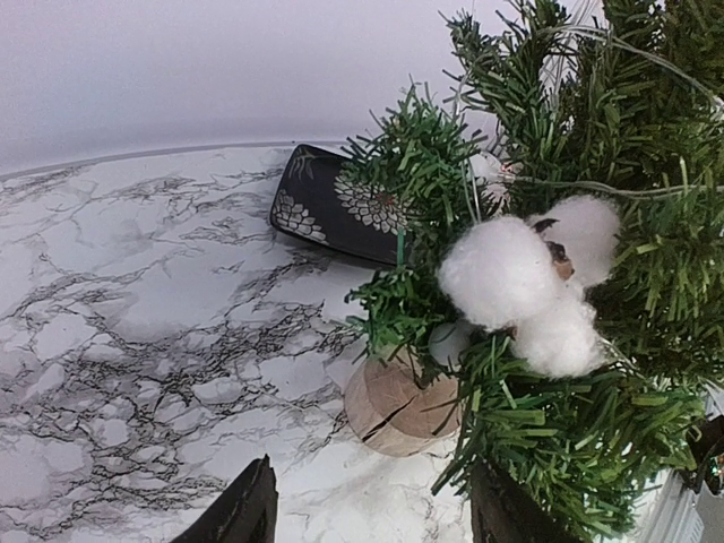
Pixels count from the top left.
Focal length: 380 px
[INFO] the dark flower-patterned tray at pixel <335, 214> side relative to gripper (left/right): left
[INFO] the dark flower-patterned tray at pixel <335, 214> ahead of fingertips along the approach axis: 38.4 cm
